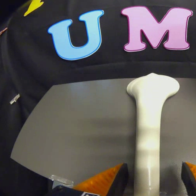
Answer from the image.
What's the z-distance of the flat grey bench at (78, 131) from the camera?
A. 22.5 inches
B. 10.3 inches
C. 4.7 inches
B.
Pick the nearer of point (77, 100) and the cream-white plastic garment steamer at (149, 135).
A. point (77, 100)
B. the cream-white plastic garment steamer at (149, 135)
B.
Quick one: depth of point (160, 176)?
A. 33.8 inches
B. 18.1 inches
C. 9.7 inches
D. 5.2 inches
D.
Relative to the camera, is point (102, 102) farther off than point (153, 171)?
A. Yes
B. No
A.
